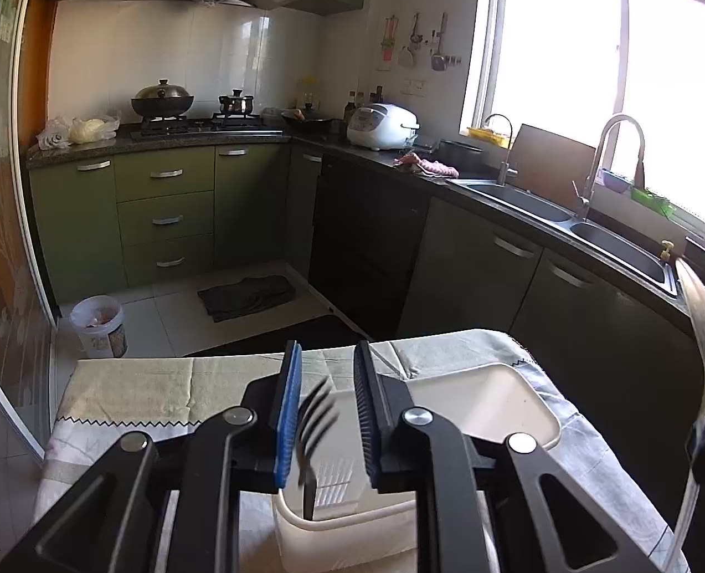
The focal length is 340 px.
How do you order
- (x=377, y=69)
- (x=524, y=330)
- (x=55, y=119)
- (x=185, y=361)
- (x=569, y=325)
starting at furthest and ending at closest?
1. (x=377, y=69)
2. (x=55, y=119)
3. (x=524, y=330)
4. (x=569, y=325)
5. (x=185, y=361)

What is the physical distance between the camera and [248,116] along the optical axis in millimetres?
1607

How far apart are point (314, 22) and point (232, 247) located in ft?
5.22

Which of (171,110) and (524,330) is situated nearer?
(524,330)

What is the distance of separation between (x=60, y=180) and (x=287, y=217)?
1.15 metres

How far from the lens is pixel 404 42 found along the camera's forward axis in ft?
4.89

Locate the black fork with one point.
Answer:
(315, 438)

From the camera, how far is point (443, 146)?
134.2cm

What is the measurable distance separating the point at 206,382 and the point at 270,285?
4.790 feet

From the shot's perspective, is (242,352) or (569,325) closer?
(569,325)

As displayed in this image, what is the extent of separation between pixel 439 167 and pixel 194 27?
61.88 inches

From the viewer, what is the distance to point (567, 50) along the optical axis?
1.00 meters

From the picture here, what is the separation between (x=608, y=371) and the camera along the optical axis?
67.0 cm

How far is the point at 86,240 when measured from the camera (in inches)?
44.93

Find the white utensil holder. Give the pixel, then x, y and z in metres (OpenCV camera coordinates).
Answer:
[490, 405], at (0.080, 0.068, 0.177)

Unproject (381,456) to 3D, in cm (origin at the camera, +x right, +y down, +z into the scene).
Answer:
(0.7, 4.0, 7.4)

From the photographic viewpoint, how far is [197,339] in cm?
136.4

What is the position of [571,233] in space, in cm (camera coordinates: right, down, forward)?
(60.4, -13.5, 78.9)

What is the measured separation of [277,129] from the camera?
1.59 metres
